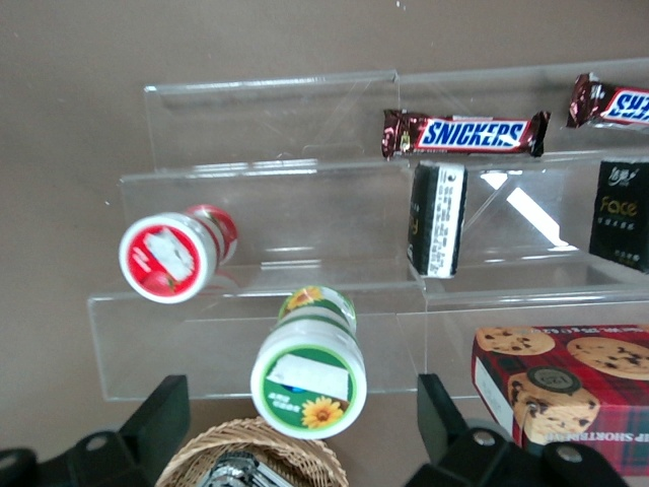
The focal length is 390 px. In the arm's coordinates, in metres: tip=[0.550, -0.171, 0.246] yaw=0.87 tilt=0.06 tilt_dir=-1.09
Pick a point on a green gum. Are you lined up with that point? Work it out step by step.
Green gum: at (310, 366)
Spot straight below the gripper: (309, 350)
Error right in the image ≈ 0.000 m
Error up in the image ≈ -0.008 m
Image right, in the arm's axes = (cos(yaw), sin(yaw)) = (cos(0.87), sin(0.87)) = (0.645, 0.764)
Image up, in the arm's axes = (-sin(yaw), cos(yaw)) = (-0.764, 0.645)
Move = error right × image right + error up × image up = 0.000 × (0.645, 0.764) + (-0.008) × (-0.764, 0.645) = (0.006, -0.005) m
Goal = tip + move = (0.550, -0.171) + (0.006, -0.005) = (0.556, -0.176) m
Length of the move = √(0.006² + (-0.005)²) = 0.008 m
Lined up (within 0.02 m)? 0.008 < 0.02, so yes
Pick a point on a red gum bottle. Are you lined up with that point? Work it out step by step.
Red gum bottle: at (175, 253)
Spot straight below the gripper: (309, 350)
Error right in the image ≈ -0.084 m
Error up in the image ≈ 0.035 m
Image right, in the arm's axes = (cos(yaw), sin(yaw)) = (cos(0.87), sin(0.87)) = (0.645, 0.764)
Image up, in the arm's axes = (-sin(yaw), cos(yaw)) = (-0.764, 0.645)
Move = error right × image right + error up × image up = -0.084 × (0.645, 0.764) + 0.035 × (-0.764, 0.645) = (-0.081, -0.042) m
Goal = tip + move = (0.550, -0.171) + (-0.081, -0.042) = (0.469, -0.213) m
Length of the move = √((-0.081)² + (-0.042)²) = 0.091 m
Lined up (within 0.02 m)? 0.091 ≥ 0.02, so no
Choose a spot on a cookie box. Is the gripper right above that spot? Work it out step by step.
Cookie box: at (562, 390)
Spot straight below the gripper: (309, 350)
Error right in the image ≈ 0.122 m
Error up in the image ≈ -0.027 m
Image right, in the arm's axes = (cos(yaw), sin(yaw)) = (cos(0.87), sin(0.87)) = (0.645, 0.764)
Image up, in the arm's axes = (-sin(yaw), cos(yaw)) = (-0.764, 0.645)
Move = error right × image right + error up × image up = 0.122 × (0.645, 0.764) + (-0.027) × (-0.764, 0.645) = (0.099, 0.076) m
Goal = tip + move = (0.550, -0.171) + (0.099, 0.076) = (0.649, -0.095) m
Length of the move = √(0.099² + 0.076²) = 0.125 m
Lined up (within 0.02 m)? 0.125 ≥ 0.02, so no
